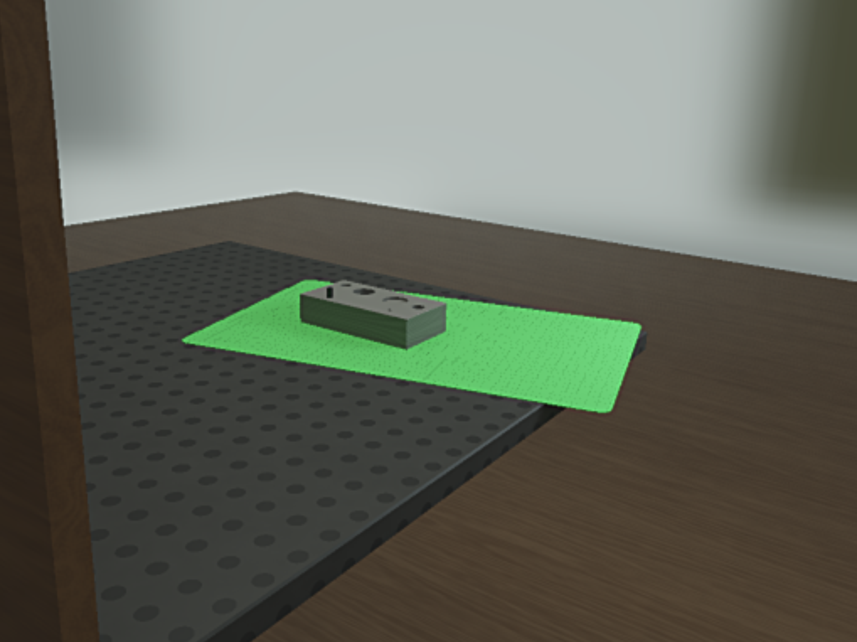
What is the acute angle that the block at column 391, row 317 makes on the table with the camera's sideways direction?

34°.

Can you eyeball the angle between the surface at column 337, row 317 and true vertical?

0°.

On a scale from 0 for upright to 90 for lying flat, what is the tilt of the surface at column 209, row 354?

89°.

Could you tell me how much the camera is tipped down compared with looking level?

18°.

